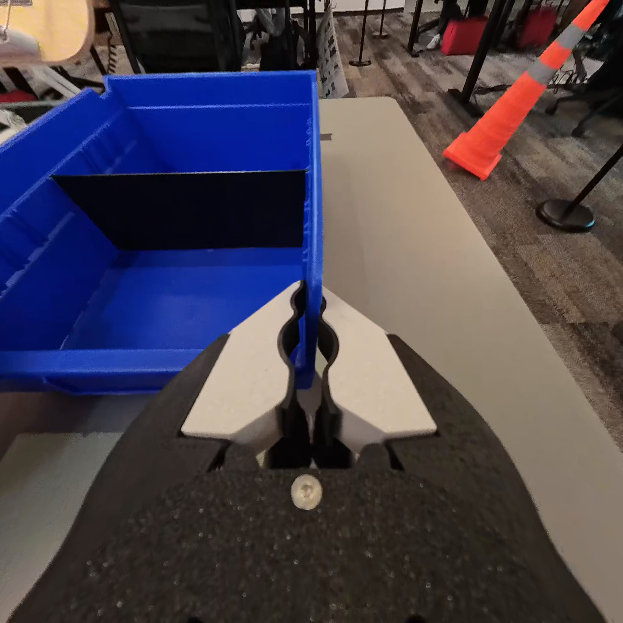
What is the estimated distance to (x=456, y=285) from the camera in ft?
0.748

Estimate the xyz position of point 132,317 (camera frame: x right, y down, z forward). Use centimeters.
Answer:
(-14.6, 0.5, 21.3)

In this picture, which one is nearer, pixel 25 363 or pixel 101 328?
pixel 25 363

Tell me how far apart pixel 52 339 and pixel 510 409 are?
32.3cm

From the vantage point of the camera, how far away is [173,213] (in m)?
0.221

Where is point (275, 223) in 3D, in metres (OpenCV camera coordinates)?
(-0.032, -0.078, 0.230)

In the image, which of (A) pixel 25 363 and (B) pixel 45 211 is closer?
(A) pixel 25 363

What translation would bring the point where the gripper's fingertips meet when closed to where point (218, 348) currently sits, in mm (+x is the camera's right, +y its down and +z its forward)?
(-31, 28, -63)

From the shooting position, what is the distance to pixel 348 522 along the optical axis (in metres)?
0.045

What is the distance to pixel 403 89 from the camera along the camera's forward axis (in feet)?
8.066

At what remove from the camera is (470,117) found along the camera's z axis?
6.732 feet

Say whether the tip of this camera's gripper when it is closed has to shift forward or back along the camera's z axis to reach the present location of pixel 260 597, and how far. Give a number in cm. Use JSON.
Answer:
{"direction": "back", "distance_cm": 11.4}

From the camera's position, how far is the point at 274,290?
225 mm

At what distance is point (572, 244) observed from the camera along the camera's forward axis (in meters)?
1.206

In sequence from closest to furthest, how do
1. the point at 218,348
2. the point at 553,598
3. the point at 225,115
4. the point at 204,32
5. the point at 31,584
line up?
1. the point at 553,598
2. the point at 218,348
3. the point at 31,584
4. the point at 225,115
5. the point at 204,32

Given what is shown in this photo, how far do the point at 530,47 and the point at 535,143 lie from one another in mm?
2734

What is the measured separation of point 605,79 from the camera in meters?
1.918

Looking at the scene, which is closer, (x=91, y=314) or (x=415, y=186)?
(x=91, y=314)

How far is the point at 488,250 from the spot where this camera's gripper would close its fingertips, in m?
0.202

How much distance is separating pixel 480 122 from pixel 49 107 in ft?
6.103

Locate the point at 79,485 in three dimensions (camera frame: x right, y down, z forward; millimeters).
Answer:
(-133, 100, 150)

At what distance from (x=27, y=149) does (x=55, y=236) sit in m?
0.060

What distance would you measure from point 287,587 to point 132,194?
0.836ft

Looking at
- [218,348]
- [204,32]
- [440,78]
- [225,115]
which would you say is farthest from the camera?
[440,78]

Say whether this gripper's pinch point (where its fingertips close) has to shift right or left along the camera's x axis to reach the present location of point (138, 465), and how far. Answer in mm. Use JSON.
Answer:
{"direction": "left", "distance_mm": 37}

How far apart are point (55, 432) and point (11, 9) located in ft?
1.328

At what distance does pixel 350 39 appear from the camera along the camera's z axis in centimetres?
368.6
